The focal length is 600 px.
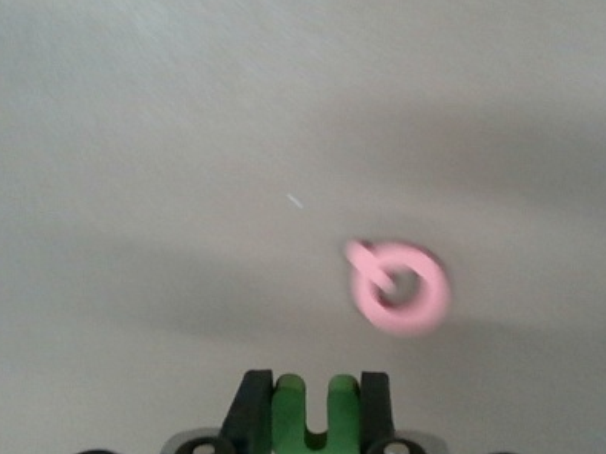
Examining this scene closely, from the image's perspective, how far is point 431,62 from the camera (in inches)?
7.93

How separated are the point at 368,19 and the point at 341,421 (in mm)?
131

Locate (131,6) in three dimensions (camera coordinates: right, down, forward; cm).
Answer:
(-6.1, -7.9, 21.5)

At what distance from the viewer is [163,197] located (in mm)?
229

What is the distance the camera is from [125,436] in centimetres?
25.7

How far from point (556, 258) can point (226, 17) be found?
146mm

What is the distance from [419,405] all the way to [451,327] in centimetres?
3.5

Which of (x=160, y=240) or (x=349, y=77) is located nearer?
(x=349, y=77)

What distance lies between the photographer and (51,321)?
0.25 meters

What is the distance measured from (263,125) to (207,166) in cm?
2.6

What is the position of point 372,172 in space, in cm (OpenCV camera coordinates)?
(2.5, -2.0, 21.4)

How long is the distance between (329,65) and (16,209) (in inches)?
5.31

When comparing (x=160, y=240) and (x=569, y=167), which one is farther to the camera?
(x=160, y=240)

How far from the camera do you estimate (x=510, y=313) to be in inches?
8.56

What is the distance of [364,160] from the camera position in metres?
0.21

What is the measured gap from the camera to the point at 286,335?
0.23 m

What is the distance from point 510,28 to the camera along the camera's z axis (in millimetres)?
194

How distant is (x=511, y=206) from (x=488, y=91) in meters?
0.04

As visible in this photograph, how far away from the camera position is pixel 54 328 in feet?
0.82

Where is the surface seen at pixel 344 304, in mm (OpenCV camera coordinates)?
(16, 29, 227)

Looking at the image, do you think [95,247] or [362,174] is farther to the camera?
[95,247]
